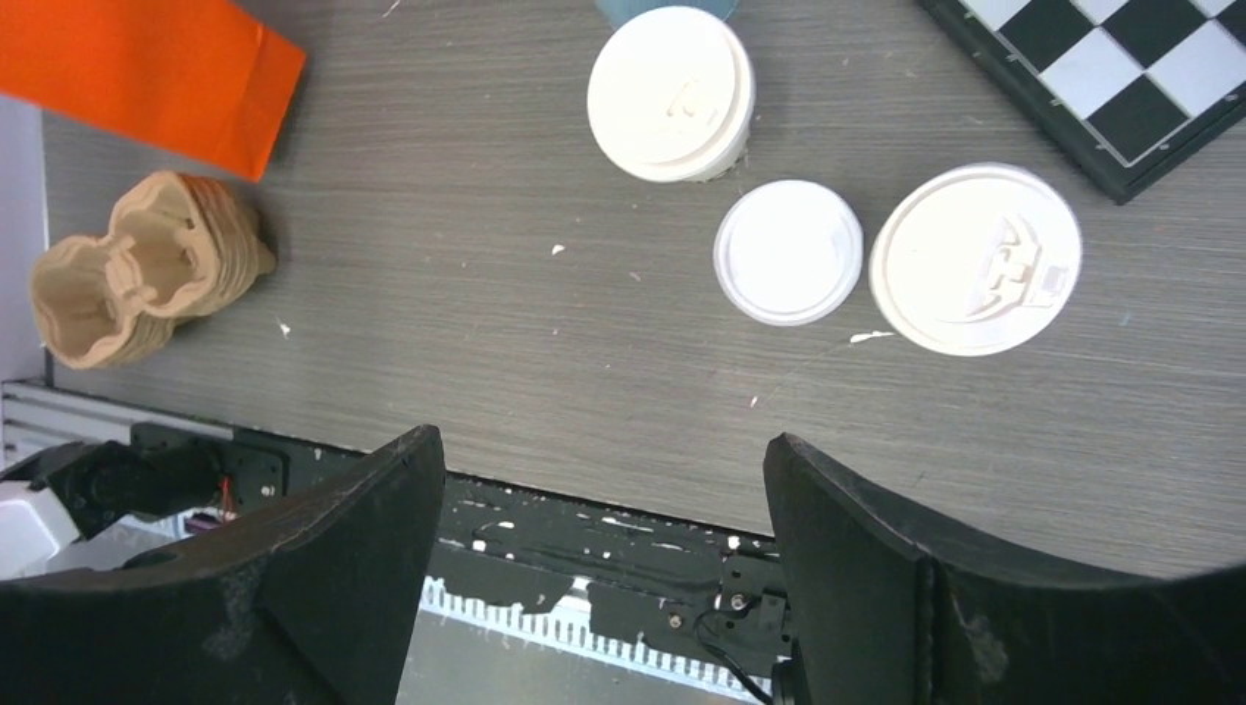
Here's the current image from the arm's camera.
The photo places the round white plastic lid near 974,260 at a depth of 293 millimetres.
The estimated width of the brown pulp cup carrier is 104 millimetres.
From the round white plastic lid near 974,260 to the brown pulp cup carrier near 179,257 it is 606 millimetres.
In camera coordinates, the brown pulp cup carrier has a depth of 550 millimetres.
